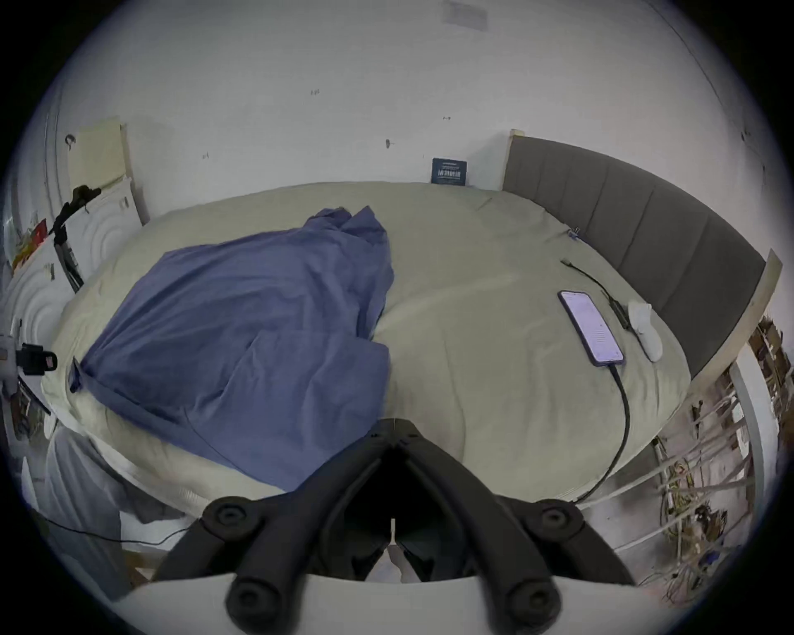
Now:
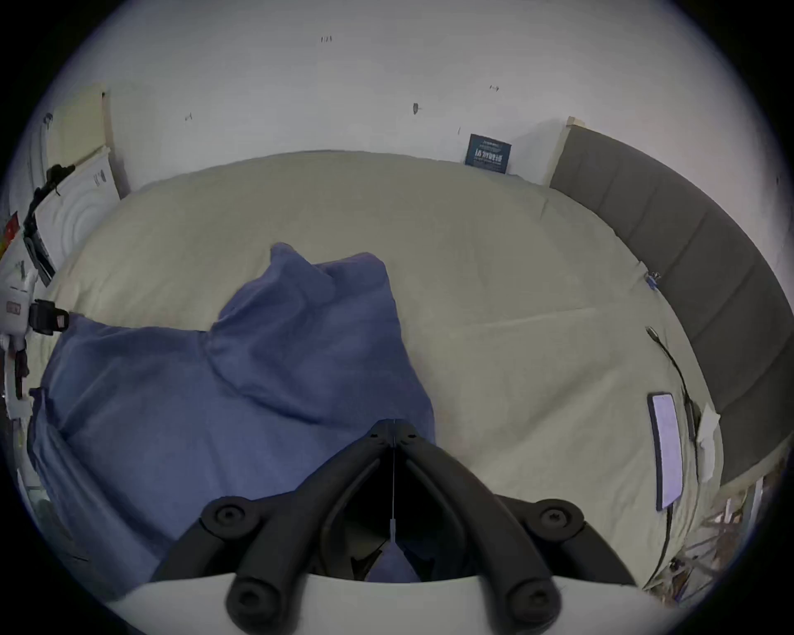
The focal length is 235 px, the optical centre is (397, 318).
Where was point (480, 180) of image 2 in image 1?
[441, 192]
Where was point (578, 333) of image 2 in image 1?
[486, 258]
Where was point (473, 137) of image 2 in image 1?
[435, 160]
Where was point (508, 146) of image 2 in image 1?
[464, 164]
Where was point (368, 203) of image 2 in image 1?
[358, 212]
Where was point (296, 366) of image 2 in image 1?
[328, 268]
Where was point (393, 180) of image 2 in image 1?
[374, 199]
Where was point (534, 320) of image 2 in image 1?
[453, 253]
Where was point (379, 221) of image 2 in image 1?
hidden
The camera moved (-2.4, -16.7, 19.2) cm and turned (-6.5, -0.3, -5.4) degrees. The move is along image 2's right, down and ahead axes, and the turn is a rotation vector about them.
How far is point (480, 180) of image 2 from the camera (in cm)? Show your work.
In image 1: (441, 192)
Lens distortion: too large to triangulate
Estimated depth ≈ 55.3 cm
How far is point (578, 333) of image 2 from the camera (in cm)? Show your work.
In image 1: (486, 258)
Lens distortion: too large to triangulate
Estimated depth ≈ 22.4 cm
